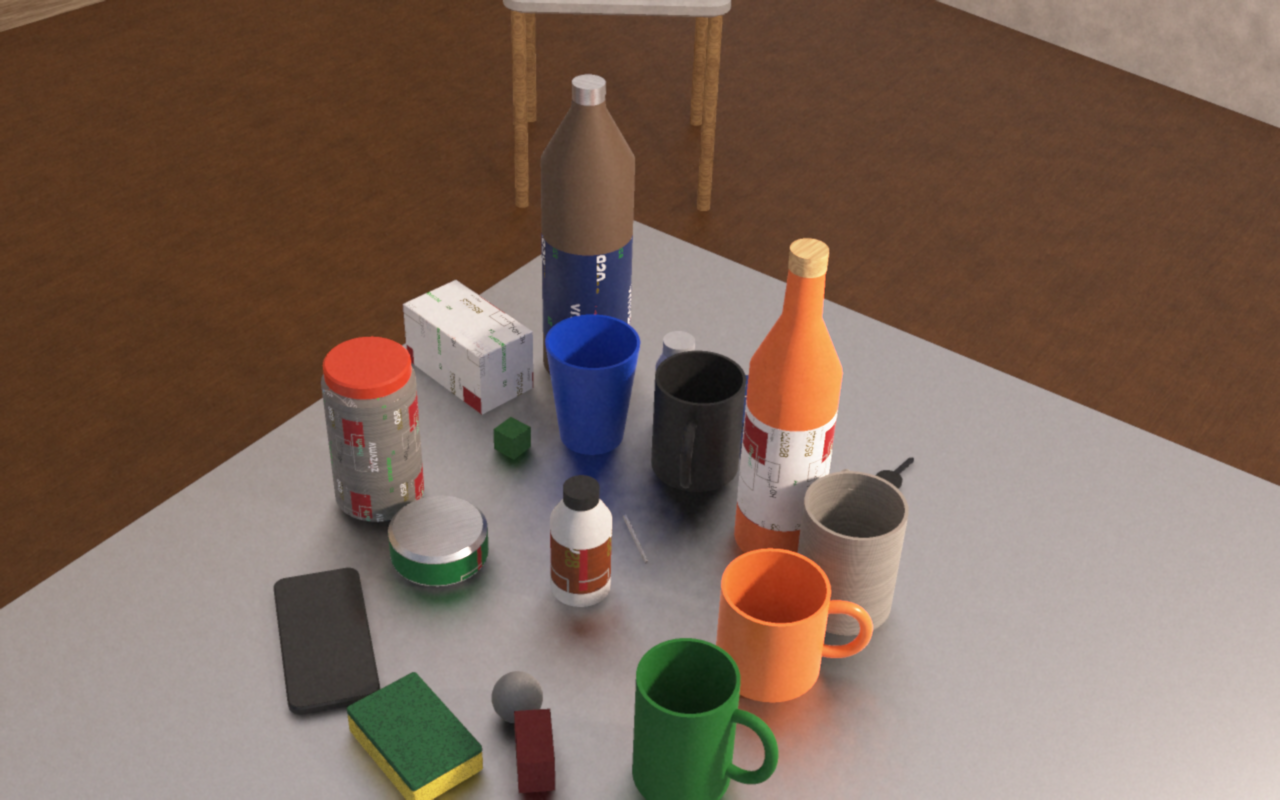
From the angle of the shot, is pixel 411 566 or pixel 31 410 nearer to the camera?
pixel 411 566

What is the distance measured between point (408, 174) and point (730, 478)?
2.02 metres

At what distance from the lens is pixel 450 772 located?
1117mm

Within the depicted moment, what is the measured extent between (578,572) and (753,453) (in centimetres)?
17.6

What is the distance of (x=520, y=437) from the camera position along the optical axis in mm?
1422

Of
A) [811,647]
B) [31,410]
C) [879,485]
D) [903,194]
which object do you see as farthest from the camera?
[903,194]

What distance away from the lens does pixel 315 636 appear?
1234 millimetres

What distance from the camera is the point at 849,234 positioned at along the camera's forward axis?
312.7 cm

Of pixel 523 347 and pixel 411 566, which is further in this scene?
pixel 523 347

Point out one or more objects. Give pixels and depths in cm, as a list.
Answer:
- mug (781,599): 124.7 cm
- box (469,346): 145.1 cm

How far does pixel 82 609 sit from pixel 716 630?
527 mm

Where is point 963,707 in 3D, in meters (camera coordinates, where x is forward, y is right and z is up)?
(1.206, 0.257, -0.244)

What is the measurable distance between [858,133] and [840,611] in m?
2.44

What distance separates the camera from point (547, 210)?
1420 mm

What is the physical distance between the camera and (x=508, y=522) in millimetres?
1360

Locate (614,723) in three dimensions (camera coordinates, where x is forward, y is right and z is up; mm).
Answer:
(1182, -20, -252)

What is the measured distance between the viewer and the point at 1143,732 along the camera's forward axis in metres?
1.19

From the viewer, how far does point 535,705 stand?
116.2 centimetres
